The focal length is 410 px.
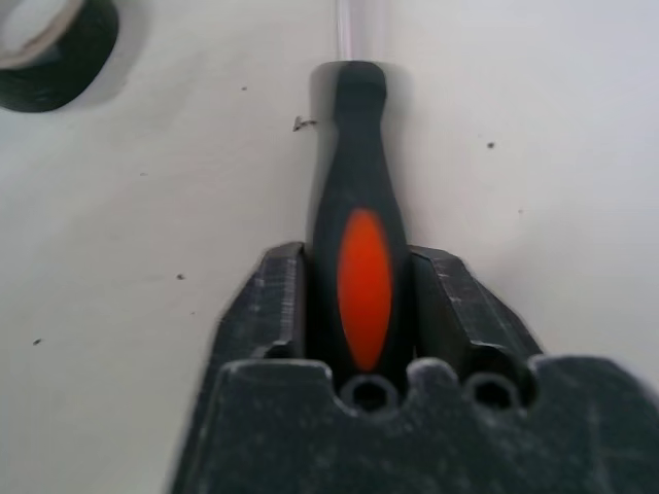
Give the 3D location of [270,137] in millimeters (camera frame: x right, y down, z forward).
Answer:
(-16, -30, 115)

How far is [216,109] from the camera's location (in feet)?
0.387

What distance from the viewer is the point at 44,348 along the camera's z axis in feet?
0.329

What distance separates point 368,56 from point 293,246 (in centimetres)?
6.5

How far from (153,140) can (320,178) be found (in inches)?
1.97

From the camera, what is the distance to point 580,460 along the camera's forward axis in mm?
49

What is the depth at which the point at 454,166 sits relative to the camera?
0.370 feet

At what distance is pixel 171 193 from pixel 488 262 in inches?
3.40

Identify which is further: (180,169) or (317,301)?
(180,169)

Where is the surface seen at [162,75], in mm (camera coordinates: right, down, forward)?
(-49, -50, 120)

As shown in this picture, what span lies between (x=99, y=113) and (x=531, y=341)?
4.83 inches

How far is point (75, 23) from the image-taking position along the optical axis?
113mm

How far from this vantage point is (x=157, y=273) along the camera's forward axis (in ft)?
0.345

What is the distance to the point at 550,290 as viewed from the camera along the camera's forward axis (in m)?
0.104

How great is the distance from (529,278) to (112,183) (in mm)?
115

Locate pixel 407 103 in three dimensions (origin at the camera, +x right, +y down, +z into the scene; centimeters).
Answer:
(2.4, -4.1, 11.7)

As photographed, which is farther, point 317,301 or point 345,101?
point 345,101

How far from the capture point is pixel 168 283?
10.4 centimetres

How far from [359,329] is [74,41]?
11.2 cm

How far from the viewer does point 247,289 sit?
79 mm
